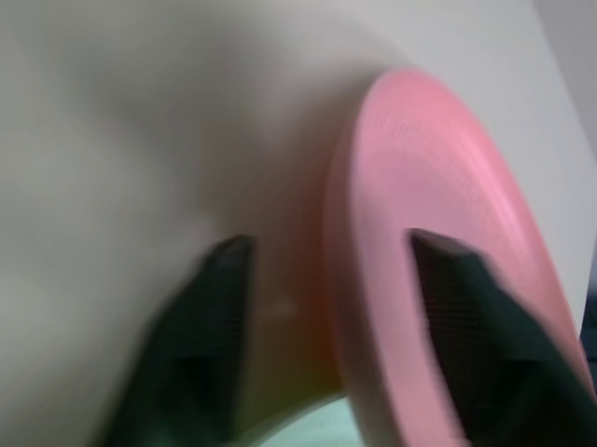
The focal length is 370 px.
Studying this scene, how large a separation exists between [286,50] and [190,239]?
92mm

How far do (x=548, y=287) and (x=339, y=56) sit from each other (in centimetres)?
18.6

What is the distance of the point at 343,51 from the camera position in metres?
0.176

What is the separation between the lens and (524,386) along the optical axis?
2.51 inches

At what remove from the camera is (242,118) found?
0.436 feet

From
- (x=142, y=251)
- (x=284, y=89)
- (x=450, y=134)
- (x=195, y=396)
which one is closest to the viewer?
(x=195, y=396)

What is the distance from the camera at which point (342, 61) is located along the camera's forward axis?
6.89 inches

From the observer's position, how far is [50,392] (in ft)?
0.295

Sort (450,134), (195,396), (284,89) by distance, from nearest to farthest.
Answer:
(195,396)
(284,89)
(450,134)

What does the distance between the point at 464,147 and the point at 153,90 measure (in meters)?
0.174

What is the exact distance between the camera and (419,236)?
9.5cm

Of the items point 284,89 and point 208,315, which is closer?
point 208,315

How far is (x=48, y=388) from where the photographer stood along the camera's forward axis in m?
0.090

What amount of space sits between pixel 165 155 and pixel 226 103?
3.2 centimetres

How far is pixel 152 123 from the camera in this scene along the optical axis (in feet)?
0.367

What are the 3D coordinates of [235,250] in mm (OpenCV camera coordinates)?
(-14, 6, 86)

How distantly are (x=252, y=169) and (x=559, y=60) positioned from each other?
47.8 cm

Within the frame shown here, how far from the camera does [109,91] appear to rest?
4.16 inches

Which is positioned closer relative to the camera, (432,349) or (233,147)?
(432,349)

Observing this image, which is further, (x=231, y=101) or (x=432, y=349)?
(x=231, y=101)

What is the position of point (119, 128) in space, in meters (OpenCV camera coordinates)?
(-0.050, -0.027, 0.106)

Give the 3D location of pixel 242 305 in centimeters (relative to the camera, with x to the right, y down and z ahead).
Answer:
(-1.1, 1.8, 8.1)

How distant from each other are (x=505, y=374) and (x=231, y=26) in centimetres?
13.9
